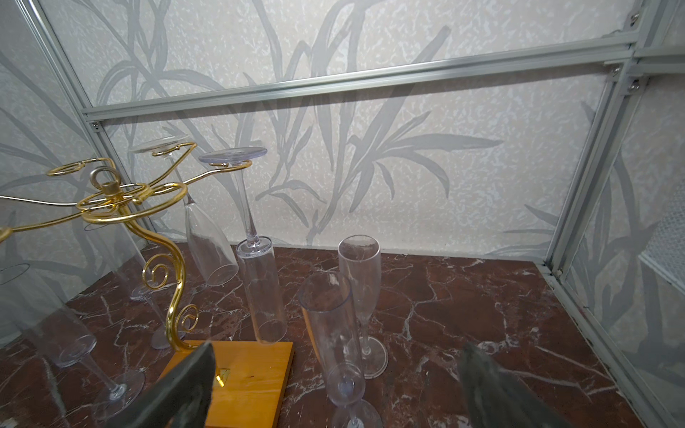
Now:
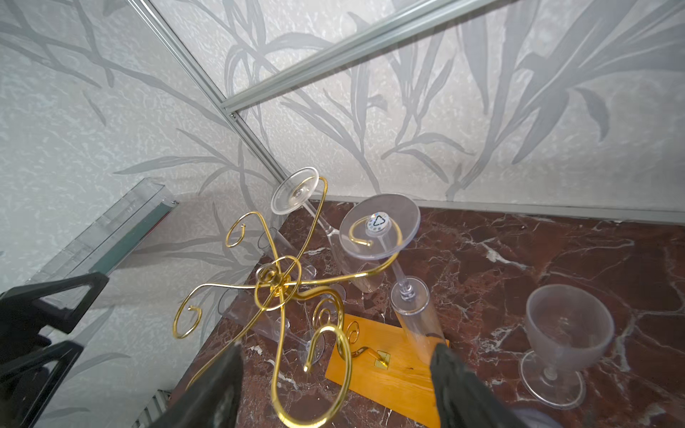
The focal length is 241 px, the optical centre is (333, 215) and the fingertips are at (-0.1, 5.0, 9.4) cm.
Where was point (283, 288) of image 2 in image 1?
[119, 199]
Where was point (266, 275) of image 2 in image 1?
[100, 187]
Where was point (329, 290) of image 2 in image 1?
[169, 245]
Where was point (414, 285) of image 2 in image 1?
[264, 242]
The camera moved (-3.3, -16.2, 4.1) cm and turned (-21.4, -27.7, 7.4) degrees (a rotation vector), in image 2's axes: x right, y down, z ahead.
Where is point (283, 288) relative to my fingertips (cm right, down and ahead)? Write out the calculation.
In image 1: (119, 199)
Lens distortion: small
With the camera's turn undone = (119, 199) rotated by (21.4, 27.7, -7.4) degrees = (261, 134)
Parallax in y = 134 - 288 = -154 px
Pixels from centre = 134 - 215 = -81 px
Depth = (focal length * move down - pixels from centre * move ahead) / parallax = (241 * (-16.2) - (-81) * 4.1) / (-154) = (-3904.2 - (-332.1)) / (-154) = -3572.1 / (-154) = 23.2 cm
Right of the camera ≈ -4.8 cm
Down from the camera ≈ 6.6 cm
Offset = (right, down, depth) - fingertips = (-4.8, 6.6, 23.2) - (-0.1, 5.0, 9.4) = (-4.7, 1.6, 13.8) cm
Would the fingertips close on that exact spot? no
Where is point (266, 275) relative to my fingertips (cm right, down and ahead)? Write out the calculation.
In image 1: (100, 187)
Lens distortion: small
With the camera's turn undone = (100, 187) rotated by (21.4, 27.7, -7.4) degrees = (247, 127)
Parallax in y = 127 - 275 = -148 px
Pixels from centre = 127 - 215 = -88 px
Depth = (focal length * move down - pixels from centre * move ahead) / parallax = (241 * (-16.2) - (-88) * 4.1) / (-148) = (-3904.2 - (-360.8)) / (-148) = -3543.4 / (-148) = 23.9 cm
Right of the camera ≈ -6.6 cm
Down from the camera ≈ 5.5 cm
Offset = (right, down, depth) - fingertips = (-6.6, 5.5, 23.9) - (-0.1, 5.0, 9.4) = (-6.5, 0.5, 14.5) cm
Would the fingertips close on that exact spot? no
